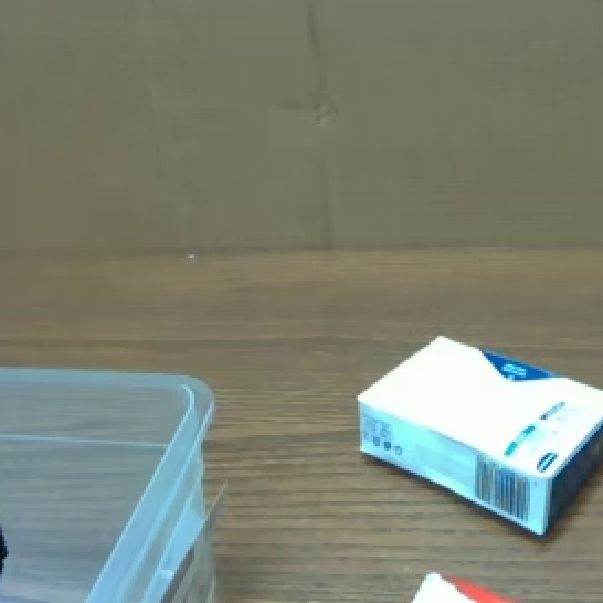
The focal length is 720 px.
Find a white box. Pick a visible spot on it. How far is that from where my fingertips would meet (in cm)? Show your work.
Where the fingertips would meet: pixel (330, 536), depth ≈ 9.5 cm
White box: pixel (493, 427), depth ≈ 34.3 cm
Ahead = object depth - fingertip depth = 34.3 - 9.5 = 24.8 cm
Right of the fingertips ≈ 7.8 cm
Down from the fingertips ≈ 3.9 cm
Total distance = √(ahead² + right² + down²) = √(24.8² + 7.8² + 3.9²) = 26.3 cm
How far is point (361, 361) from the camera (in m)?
0.48
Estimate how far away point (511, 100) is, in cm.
57.0
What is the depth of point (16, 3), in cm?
59.4
